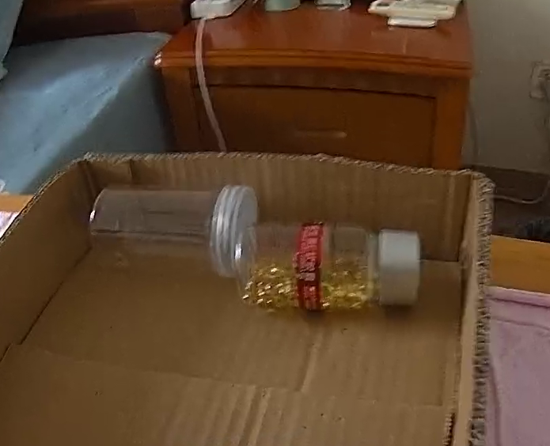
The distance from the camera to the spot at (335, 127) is 35.7 in.
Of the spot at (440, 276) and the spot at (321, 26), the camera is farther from the spot at (321, 26).
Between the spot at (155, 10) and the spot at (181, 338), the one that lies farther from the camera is the spot at (155, 10).
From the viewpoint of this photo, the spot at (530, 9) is 42.3 in away.
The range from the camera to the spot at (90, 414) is 10.8 in.
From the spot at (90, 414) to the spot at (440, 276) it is 8.2 in.
